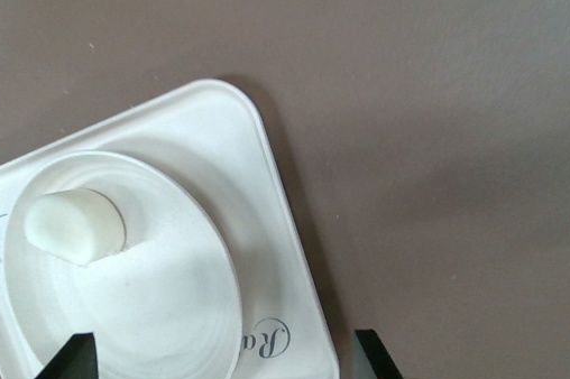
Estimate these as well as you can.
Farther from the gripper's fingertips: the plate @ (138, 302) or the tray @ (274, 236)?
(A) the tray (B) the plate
(B)
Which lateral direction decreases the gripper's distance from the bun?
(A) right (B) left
(B)
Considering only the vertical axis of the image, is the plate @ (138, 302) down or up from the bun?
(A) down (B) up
(A)
